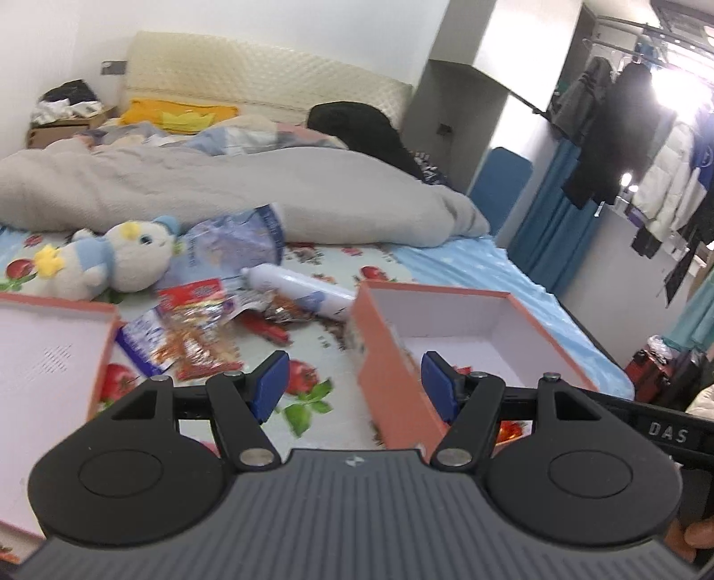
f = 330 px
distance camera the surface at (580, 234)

approx. 204.3 centimeters

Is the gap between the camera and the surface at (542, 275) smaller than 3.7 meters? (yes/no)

yes

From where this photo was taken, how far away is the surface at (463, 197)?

approx. 112.3 centimeters

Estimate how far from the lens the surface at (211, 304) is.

approx. 46.5 centimeters

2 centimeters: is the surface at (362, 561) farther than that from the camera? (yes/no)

yes

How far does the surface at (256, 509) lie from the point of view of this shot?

approx. 4.5 centimeters

